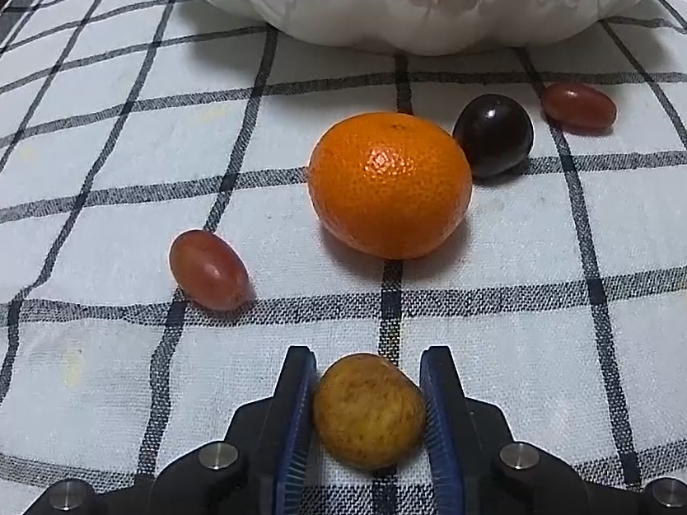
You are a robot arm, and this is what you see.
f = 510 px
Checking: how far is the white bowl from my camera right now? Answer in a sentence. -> The distance from the camera to the white bowl comes out to 15 cm.
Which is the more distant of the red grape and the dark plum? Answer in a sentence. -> Of the red grape and the dark plum, the one farther from the camera is the dark plum.
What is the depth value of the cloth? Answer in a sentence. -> The cloth has a depth from the camera of 13 cm.
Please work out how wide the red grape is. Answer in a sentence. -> Side to side, the width of the red grape is about 2 cm.
